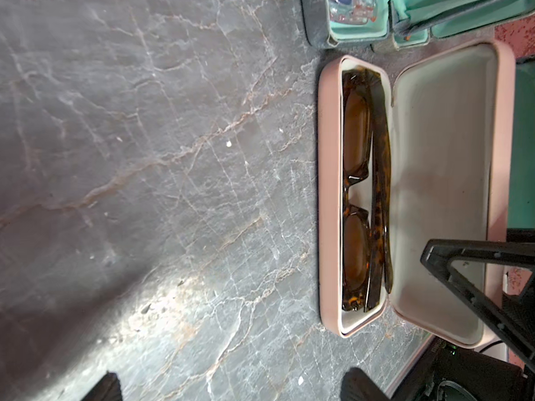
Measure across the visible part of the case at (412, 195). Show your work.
Physical size ~ 16.9 cm
Edge pixels: (408, 320), (417, 62)
Size in pixels = sqrt((417 - 408)**2 + (320 - 62)**2) = 258 px
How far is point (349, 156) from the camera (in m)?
0.20
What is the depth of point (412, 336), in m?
0.30
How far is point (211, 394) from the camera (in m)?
0.15
